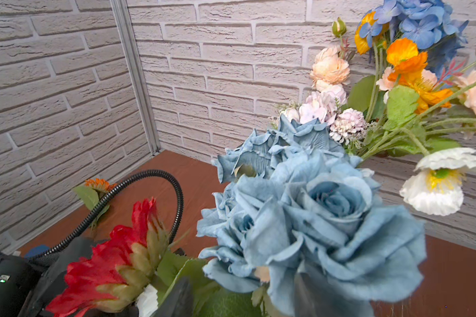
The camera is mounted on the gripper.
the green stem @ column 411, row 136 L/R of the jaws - Right.
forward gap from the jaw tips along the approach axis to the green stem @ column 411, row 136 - 0.154 m.
